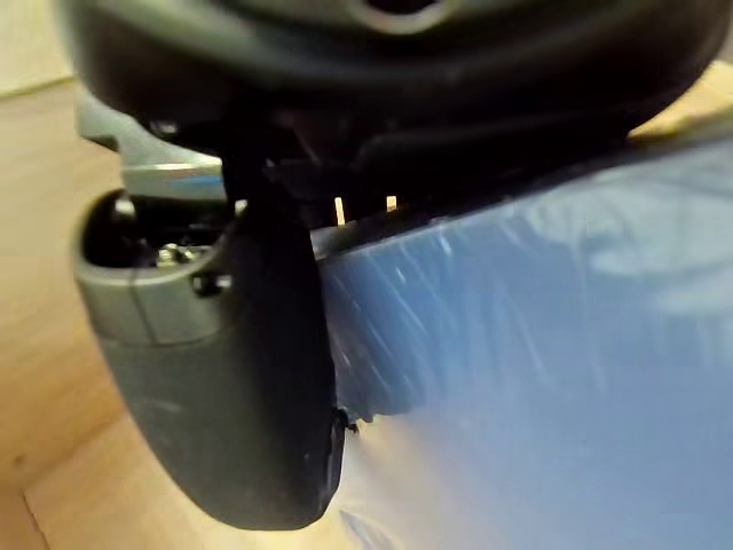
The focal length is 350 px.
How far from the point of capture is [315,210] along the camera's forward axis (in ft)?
0.302

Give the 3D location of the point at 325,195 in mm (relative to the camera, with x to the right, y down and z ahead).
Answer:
(-11, -19, 77)

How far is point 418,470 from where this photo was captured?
124mm

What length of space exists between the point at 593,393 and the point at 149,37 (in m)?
0.091

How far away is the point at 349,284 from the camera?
0.294 feet

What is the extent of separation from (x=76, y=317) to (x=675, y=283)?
404 mm

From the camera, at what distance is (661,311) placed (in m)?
0.054

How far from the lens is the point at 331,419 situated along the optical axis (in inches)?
3.34

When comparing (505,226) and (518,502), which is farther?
(518,502)

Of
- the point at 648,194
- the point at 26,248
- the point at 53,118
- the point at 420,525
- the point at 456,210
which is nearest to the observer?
the point at 648,194

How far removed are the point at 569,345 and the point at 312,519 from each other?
2.76 inches

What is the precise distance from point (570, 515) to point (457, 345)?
5.3cm

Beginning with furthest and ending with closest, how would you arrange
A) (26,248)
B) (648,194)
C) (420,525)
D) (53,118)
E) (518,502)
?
(26,248) → (53,118) → (420,525) → (518,502) → (648,194)

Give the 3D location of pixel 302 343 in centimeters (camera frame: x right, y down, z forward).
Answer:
(-1.4, 1.3, 6.9)

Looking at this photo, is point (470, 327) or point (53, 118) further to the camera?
point (53, 118)

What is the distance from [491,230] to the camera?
67 millimetres

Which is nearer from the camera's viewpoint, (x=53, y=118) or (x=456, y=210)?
(x=456, y=210)

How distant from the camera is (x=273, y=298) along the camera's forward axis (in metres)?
0.058

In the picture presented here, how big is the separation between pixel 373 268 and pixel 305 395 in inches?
1.29

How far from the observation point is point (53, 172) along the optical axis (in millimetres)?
234

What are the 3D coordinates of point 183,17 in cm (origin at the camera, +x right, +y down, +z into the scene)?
(-2.1, -2.9, 3.8)

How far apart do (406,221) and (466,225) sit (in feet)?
0.050

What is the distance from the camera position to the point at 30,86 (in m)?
0.200
